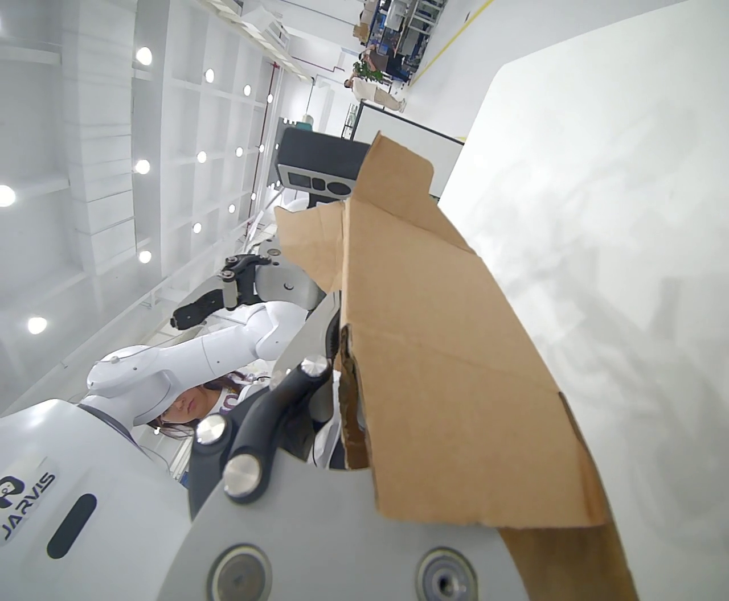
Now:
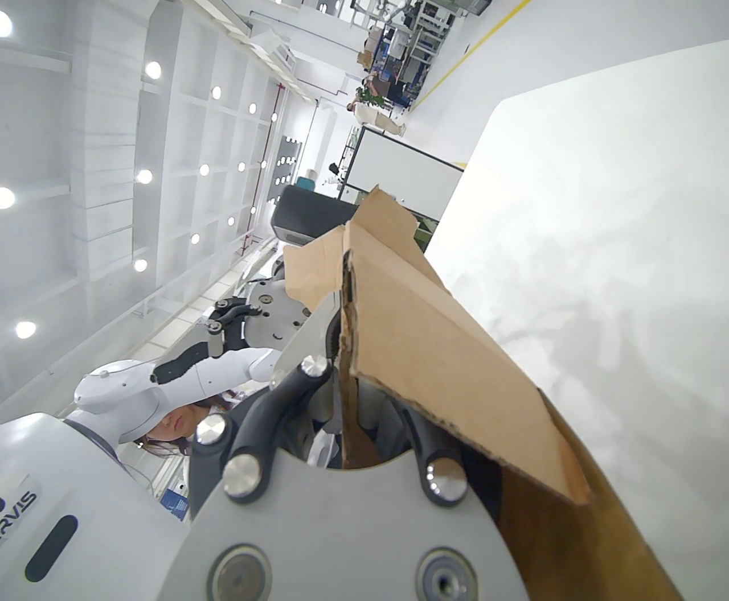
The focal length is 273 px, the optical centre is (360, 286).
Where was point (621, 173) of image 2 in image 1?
[625, 131]
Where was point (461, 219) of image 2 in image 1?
[463, 192]
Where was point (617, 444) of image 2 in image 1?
[621, 405]
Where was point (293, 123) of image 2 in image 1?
[289, 104]
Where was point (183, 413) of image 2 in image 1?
[195, 396]
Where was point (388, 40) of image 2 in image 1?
[385, 10]
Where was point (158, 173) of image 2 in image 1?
[155, 163]
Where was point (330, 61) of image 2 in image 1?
[324, 36]
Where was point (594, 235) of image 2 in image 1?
[598, 197]
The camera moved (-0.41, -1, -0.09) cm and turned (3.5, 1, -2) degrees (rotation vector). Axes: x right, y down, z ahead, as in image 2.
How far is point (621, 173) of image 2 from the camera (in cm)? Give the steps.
In image 1: (625, 131)
Lens distortion: too large to triangulate
Depth ≈ 20.3 cm
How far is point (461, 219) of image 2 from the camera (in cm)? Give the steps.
In image 1: (463, 192)
Lens distortion: small
Without the rotation = (463, 192) rotated by (-3.5, -1, 2) degrees = (459, 214)
Shift in y = 214 − 219 = -5 px, too small to triangulate
Depth ≈ 46.0 cm
